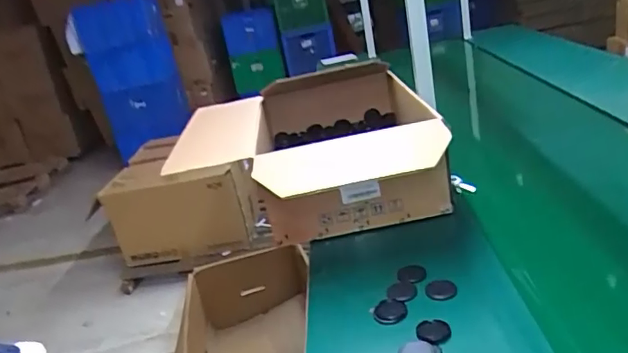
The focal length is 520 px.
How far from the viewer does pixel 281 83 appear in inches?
58.57

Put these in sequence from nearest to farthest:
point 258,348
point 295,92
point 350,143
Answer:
point 350,143, point 295,92, point 258,348

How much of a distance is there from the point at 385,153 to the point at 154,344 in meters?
1.56

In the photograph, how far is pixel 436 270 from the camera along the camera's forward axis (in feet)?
3.02

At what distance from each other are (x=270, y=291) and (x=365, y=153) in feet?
3.27

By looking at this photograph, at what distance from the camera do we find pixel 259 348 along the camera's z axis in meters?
1.89

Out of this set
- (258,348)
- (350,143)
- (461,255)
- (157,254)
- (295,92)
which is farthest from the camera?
(157,254)

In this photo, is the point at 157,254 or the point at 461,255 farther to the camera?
the point at 157,254

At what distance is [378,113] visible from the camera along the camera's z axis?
1.60 m

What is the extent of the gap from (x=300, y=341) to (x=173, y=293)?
80.8cm

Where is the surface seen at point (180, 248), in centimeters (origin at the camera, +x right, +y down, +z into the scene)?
(-68.1, 36.9, 264.4)

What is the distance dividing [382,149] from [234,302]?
3.686 feet

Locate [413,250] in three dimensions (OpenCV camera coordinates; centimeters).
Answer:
(19.5, 14.5, 101.2)

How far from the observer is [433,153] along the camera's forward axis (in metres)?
1.04

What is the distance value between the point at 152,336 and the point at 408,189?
5.342ft

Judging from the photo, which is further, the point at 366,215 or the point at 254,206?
the point at 254,206

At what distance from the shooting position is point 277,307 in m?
1.93

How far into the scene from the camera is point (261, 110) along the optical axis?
1619 millimetres

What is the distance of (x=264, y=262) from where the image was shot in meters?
1.91

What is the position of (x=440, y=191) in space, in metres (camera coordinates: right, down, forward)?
(0.259, 0.031, 1.055)

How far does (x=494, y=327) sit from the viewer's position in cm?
74.9

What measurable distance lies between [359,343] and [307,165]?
451 millimetres

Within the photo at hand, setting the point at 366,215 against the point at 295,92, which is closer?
the point at 366,215
